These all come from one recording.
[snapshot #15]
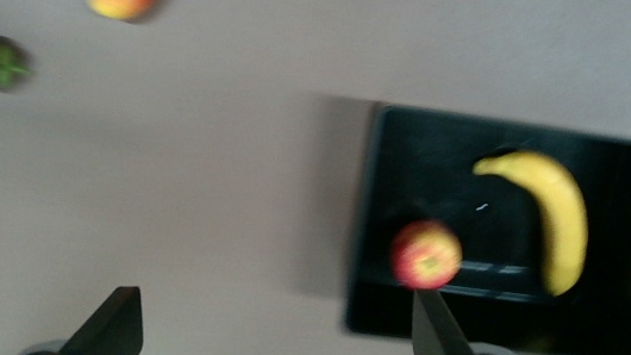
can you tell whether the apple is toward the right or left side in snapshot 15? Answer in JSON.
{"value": "right"}
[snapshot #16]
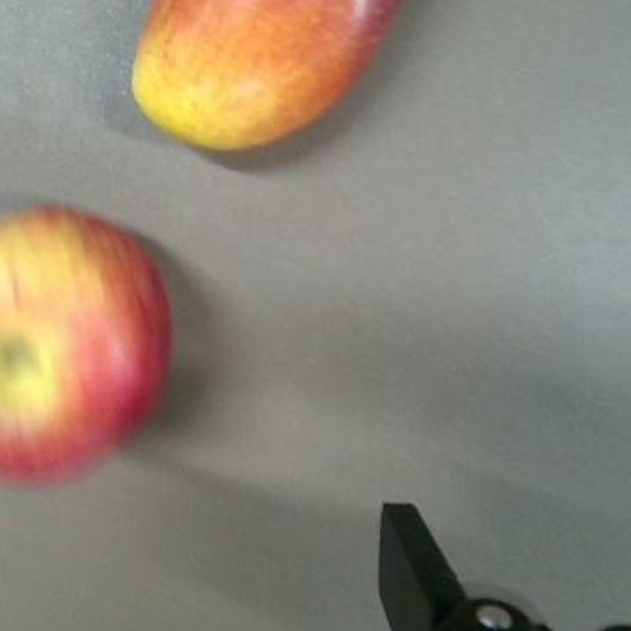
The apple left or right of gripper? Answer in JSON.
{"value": "left"}
